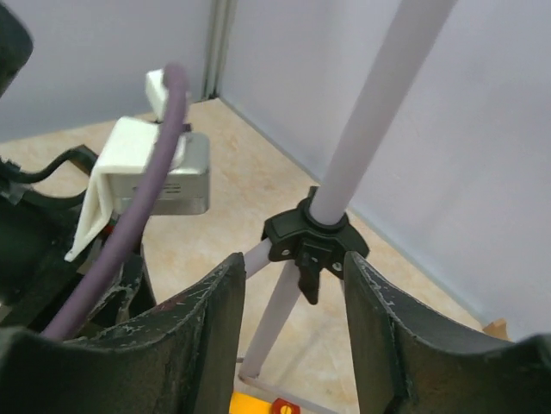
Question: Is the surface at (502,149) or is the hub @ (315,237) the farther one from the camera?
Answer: surface at (502,149)

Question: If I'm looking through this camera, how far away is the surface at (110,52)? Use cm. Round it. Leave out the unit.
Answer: 64

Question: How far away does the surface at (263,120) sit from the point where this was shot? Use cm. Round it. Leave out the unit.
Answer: 76

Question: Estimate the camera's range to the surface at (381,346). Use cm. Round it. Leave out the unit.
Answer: 8

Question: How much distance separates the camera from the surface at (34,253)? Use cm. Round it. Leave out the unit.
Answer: 18

